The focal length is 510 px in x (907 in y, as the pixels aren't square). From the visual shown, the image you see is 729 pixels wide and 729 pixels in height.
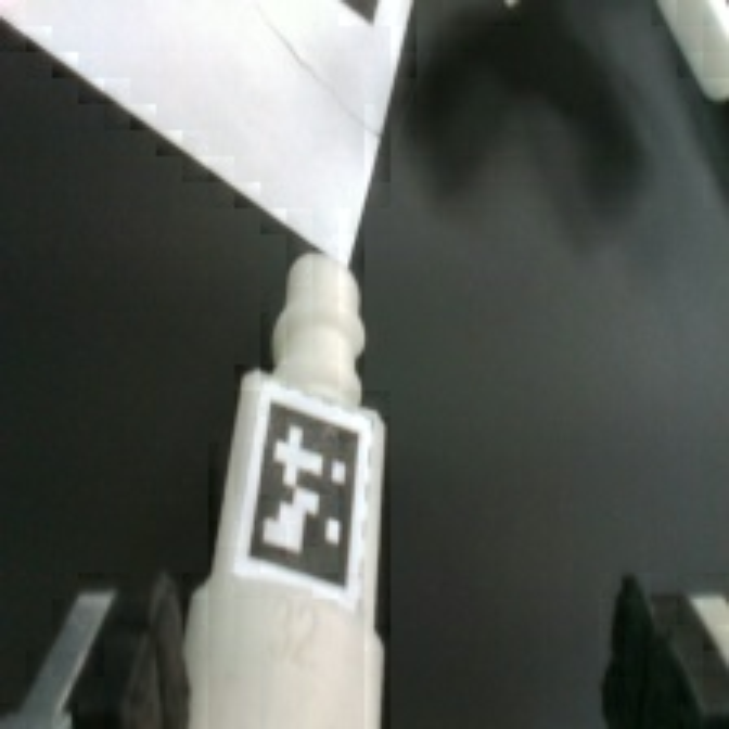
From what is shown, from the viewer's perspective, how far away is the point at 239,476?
106 millimetres

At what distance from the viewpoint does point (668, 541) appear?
0.160m

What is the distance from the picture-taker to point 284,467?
108mm

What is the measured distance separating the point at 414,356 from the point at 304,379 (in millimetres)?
45

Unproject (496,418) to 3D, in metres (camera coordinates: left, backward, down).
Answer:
(-0.039, -0.157, 0.010)

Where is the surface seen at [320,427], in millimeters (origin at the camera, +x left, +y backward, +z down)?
(11, -112, 9)

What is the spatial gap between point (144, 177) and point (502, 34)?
124mm

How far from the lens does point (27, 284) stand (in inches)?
5.52

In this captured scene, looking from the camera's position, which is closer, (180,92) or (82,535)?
(82,535)

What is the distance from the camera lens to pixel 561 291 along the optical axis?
170mm

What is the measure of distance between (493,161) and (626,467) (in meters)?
0.070

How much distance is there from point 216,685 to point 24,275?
0.307 ft

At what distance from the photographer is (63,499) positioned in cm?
13.2

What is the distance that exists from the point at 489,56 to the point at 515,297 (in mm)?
52

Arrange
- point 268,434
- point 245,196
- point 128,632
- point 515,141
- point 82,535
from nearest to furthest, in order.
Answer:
1. point 128,632
2. point 268,434
3. point 82,535
4. point 245,196
5. point 515,141

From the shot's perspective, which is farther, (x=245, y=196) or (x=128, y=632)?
(x=245, y=196)

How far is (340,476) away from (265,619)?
2.4cm

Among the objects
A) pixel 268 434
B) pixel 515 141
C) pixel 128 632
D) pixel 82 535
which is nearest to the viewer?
pixel 128 632

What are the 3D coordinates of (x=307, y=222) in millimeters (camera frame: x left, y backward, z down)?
(19, -158, -23)

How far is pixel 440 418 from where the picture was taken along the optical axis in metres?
0.154

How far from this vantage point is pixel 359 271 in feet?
0.519

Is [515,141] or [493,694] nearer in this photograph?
[493,694]

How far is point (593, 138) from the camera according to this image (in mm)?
184
